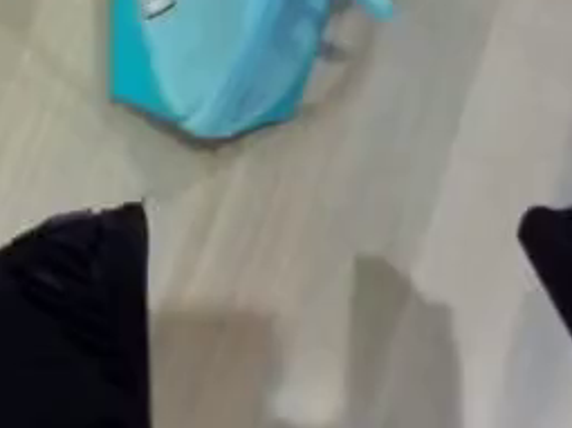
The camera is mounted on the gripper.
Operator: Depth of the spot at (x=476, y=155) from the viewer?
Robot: Roughly 0.359 m
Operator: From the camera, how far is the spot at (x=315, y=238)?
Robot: Roughly 0.337 m
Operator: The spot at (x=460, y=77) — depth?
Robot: Roughly 0.364 m
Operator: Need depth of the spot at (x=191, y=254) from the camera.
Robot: Roughly 0.325 m
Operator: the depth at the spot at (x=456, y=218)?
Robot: Roughly 0.352 m
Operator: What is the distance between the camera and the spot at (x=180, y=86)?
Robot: Roughly 0.294 m
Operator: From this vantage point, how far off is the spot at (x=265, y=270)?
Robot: Roughly 0.330 m
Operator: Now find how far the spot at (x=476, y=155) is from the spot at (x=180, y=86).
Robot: Roughly 0.135 m
